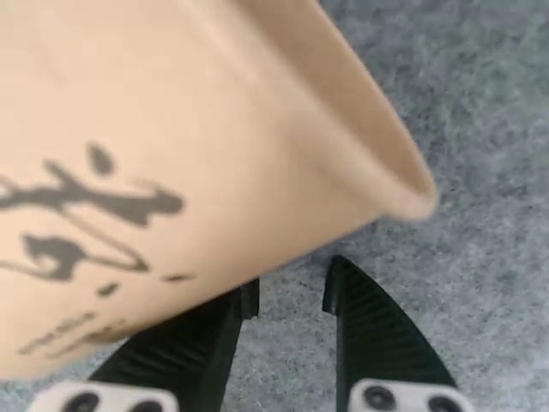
| depth order the point at (282,323) vs the point at (491,174) - farther | The point at (282,323). |
| d(the point at (476,320), the point at (373,252)) | 46 mm. |
| line length the point at (327,384) to the point at (457,149) | 95 mm. |
| the point at (457,149) distance from viewpoint | 111 mm. |
| Distance (the point at (282,323), the point at (491,174)) | 81 mm. |
| the point at (373,252) range from camera | 123 mm. |
| sensor-to-point at (327,384) distance | 145 mm. |
